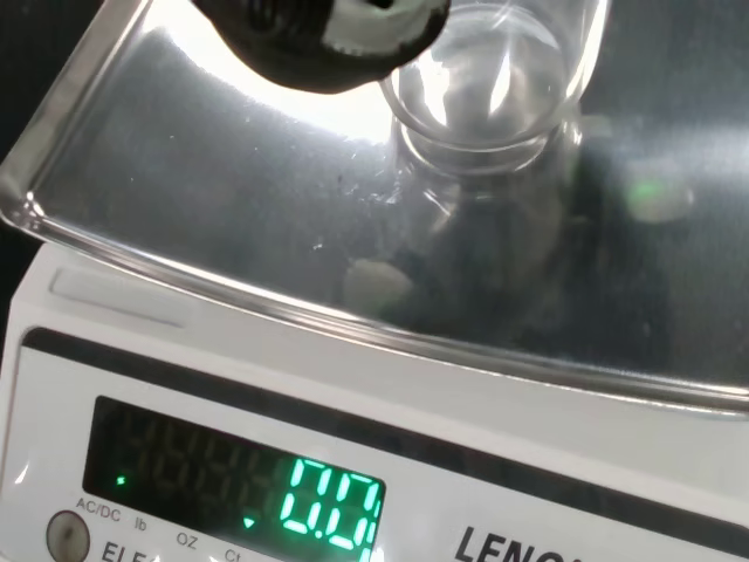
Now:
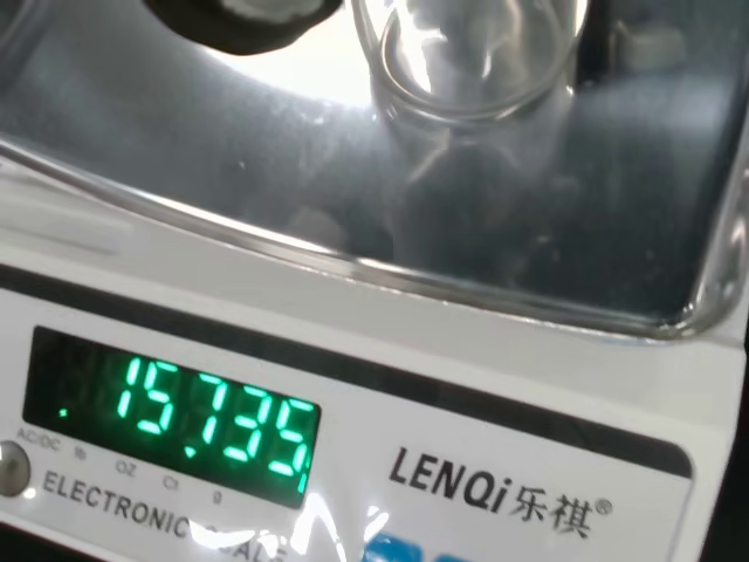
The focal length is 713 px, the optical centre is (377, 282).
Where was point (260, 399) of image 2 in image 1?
[320, 472]
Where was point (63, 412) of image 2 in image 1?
[121, 480]
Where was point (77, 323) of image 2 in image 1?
[140, 394]
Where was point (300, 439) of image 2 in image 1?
[361, 513]
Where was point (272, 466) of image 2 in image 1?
[332, 539]
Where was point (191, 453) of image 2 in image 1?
[249, 524]
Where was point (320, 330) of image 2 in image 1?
[382, 405]
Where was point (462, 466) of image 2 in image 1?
[531, 547]
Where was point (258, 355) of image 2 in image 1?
[319, 428]
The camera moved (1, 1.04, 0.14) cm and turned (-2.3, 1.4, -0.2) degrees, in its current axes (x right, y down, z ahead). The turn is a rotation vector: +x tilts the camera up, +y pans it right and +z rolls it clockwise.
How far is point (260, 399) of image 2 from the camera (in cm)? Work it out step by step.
Match in image 1: (320, 472)
Lens distortion: small
Without the rotation = (320, 472) rotated by (2.3, -1.4, 0.2) degrees = (302, 442)
Shift in y = 442 - 399 = 43 px
Pixels from centre = 442 - 282 = 160 px
Depth = (focal length * move down - pixels from centre * move ahead) / shift = (713 * 1.04 - 160 * 0.14) / 43 = (741.52 - 22.4) / 43 = 719.12 / 43 = 16.7 cm
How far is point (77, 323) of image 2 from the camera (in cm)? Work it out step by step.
Match in image 1: (140, 394)
Lens distortion: small
Without the rotation = (140, 394) rotated by (2.3, -1.4, 0.2) degrees = (122, 365)
Shift in x = 122 - 77 = 45 px
Pixels from centre = 122 - 377 = -255 px
Depth = (focal length * move right - pixels from centre * move ahead) / shift = (713 * 1 - (-255) * 0.14) / 45 = (713 - (-35.7)) / 45 = 748.7 / 45 = 16.6 cm
